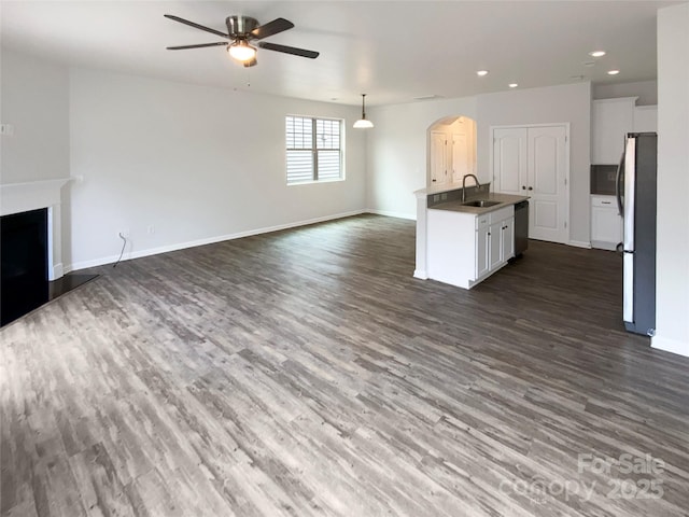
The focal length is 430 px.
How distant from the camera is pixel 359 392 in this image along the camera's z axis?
275 centimetres

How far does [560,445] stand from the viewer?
86.7 inches

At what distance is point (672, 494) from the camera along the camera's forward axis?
1.87 metres

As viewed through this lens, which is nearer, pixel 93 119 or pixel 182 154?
pixel 93 119

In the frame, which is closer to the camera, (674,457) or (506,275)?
(674,457)

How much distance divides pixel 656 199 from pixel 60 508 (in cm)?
426

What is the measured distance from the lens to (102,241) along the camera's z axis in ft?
20.0

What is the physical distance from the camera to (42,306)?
14.5ft

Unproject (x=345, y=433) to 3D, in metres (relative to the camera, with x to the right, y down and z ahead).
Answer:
(0.00, 0.95, 2.33)

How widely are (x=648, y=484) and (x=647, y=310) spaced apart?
2019 mm

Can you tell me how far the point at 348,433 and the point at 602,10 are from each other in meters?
3.78

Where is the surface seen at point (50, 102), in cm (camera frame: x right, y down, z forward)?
(-355, -187, 514)

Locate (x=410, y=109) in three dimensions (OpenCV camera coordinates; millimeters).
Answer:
(1448, -3260, 9336)

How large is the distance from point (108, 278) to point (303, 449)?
435 cm

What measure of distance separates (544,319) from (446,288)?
1.20 metres

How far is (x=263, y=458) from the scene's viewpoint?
84.1 inches

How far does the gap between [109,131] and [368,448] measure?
18.8ft

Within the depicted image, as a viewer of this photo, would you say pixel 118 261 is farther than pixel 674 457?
Yes

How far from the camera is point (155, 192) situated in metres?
6.59

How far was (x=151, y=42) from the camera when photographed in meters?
4.27

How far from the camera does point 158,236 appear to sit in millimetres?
6770

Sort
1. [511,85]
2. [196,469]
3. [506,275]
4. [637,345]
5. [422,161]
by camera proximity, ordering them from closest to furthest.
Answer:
1. [196,469]
2. [637,345]
3. [506,275]
4. [511,85]
5. [422,161]

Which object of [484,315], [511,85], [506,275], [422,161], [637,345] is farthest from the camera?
[422,161]
